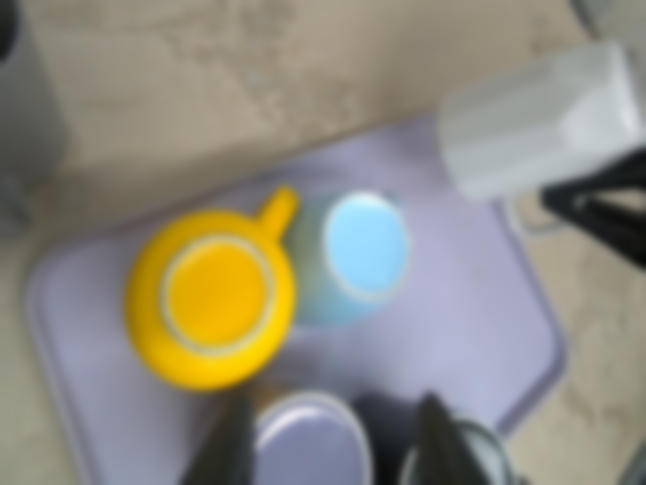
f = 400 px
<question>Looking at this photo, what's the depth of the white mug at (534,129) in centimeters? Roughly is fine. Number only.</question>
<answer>23</answer>
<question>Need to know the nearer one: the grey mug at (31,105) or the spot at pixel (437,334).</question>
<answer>grey mug at (31,105)</answer>
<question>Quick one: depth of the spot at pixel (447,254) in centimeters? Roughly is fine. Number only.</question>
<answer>37</answer>
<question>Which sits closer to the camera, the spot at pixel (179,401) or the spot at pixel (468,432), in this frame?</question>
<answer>spot at pixel (468,432)</answer>
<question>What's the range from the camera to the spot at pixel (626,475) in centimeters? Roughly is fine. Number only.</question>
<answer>40</answer>
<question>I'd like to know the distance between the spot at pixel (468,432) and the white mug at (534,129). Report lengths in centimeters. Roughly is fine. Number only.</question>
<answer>17</answer>
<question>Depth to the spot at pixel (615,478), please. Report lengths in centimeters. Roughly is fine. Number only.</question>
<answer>40</answer>
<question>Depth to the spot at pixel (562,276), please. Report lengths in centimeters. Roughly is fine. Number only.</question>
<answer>42</answer>
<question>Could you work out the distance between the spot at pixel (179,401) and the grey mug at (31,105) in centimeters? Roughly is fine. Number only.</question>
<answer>18</answer>
